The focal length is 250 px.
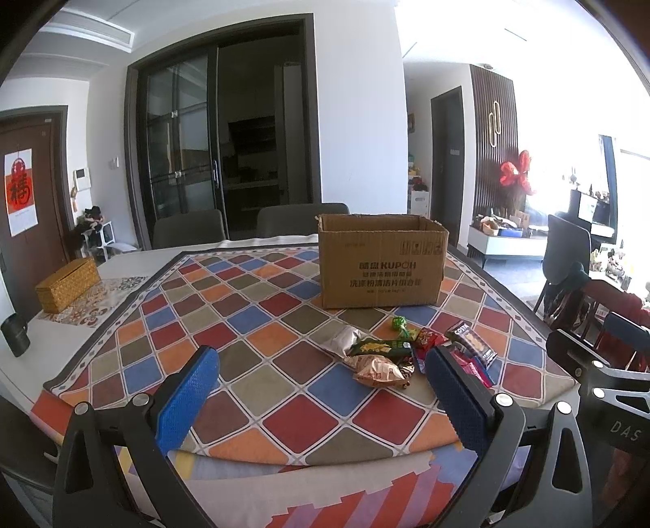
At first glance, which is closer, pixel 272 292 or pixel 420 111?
pixel 272 292

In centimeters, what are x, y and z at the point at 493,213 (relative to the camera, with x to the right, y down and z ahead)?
(192.6, -70.2, 225.6)

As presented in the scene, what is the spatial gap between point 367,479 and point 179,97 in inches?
88.91

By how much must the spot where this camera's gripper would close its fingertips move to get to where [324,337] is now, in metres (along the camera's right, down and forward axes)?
(0.005, 0.065, 0.270)

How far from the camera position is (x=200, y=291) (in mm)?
559

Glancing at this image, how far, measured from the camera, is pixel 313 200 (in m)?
1.620

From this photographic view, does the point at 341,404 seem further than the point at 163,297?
No

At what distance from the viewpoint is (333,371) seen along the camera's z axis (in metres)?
0.331

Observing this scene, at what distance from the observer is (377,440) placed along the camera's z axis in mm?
223

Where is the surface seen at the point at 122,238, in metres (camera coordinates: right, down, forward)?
(-1.750, -0.333, 1.665)

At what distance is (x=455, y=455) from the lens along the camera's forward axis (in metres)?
0.188

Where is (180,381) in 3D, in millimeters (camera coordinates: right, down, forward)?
(-51, 38, 74)

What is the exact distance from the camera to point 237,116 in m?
2.919

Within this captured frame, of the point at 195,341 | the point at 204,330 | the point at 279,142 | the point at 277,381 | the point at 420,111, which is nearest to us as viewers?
the point at 277,381

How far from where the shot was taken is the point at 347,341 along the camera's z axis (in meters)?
0.353

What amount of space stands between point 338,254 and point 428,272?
171 mm

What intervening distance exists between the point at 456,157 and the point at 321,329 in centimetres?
333.7

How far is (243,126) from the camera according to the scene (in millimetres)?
3089

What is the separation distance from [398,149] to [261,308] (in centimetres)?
149.1

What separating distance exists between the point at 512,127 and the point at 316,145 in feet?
8.042

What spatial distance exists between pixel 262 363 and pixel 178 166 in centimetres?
189.6

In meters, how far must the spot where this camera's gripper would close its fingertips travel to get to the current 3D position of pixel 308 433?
0.178

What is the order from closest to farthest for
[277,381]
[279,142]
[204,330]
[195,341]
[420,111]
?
[277,381], [195,341], [204,330], [279,142], [420,111]

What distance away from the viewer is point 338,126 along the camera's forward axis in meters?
1.403

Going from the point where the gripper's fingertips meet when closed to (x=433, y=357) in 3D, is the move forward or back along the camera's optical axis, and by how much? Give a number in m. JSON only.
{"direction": "back", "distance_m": 0.033}

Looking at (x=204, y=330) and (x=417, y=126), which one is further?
(x=417, y=126)

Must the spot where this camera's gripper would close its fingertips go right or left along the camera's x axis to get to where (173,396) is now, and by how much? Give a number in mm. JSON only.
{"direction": "left", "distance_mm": 49}
